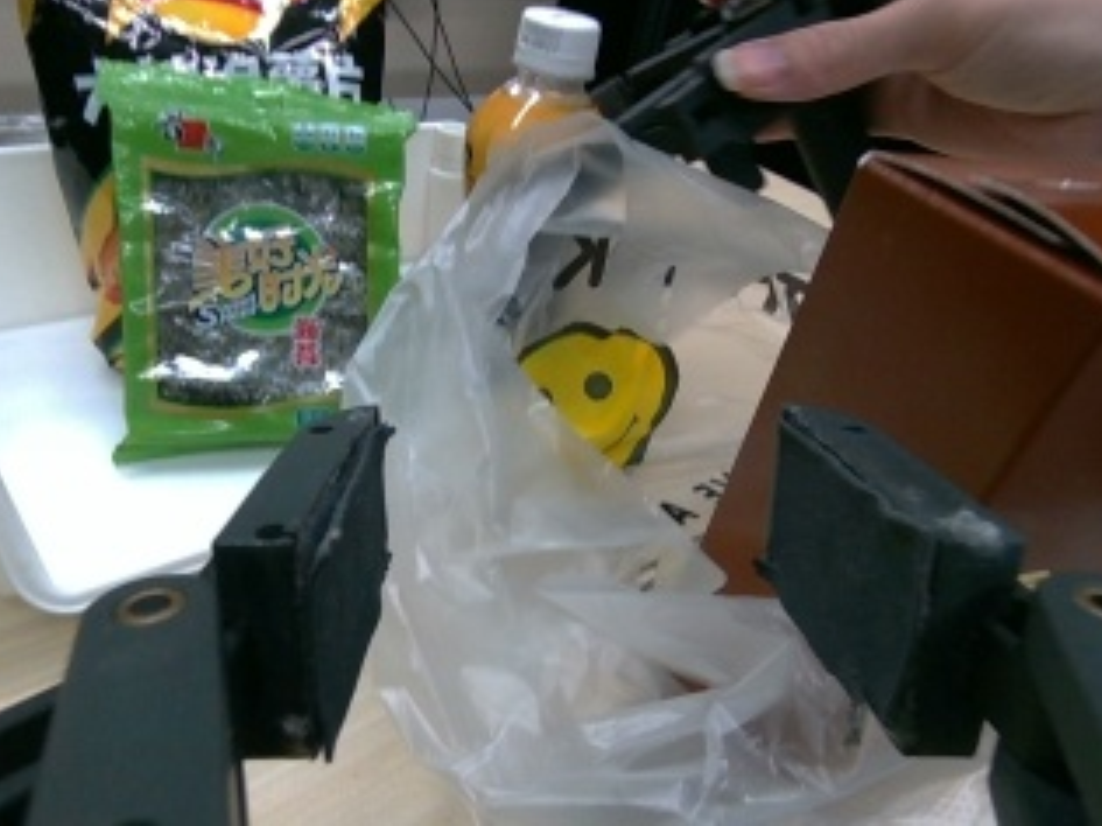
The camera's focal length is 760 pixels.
Can I get the width of the chips bag @ [257, 162]? I need it in cm. Reply in plain English.
=> 10.0 cm, roughly.
Can you see whether the chips bag @ [257, 162] or the brown box is farther from the camera? Reply in plain English.
=> The more distant is the chips bag.
